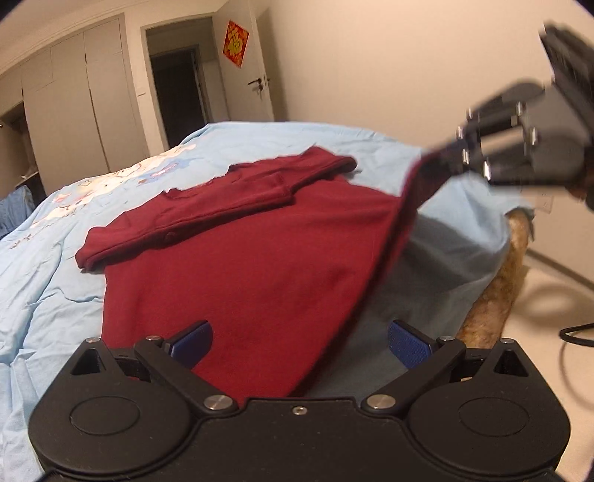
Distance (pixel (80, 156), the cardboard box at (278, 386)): cardboard box not visible
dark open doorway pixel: (178, 96)
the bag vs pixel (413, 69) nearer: not found
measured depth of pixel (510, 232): 24.3 cm
